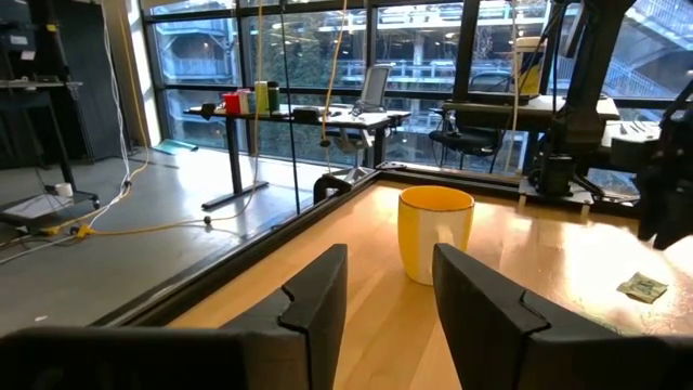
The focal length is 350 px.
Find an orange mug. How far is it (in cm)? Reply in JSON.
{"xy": [435, 234], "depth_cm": 37.9}
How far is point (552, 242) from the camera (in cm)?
53.9
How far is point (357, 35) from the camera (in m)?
3.17
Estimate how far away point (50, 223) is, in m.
2.53
